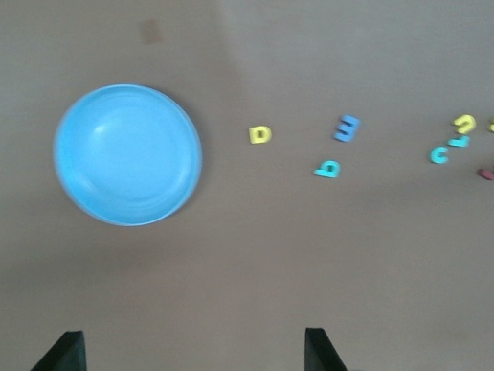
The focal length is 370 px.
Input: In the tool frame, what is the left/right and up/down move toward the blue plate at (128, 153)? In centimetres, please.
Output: 12.2 centimetres left / 9.0 centimetres up
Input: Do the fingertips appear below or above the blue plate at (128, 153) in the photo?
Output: below
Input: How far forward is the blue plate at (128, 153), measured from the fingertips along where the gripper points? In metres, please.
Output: 0.377 metres
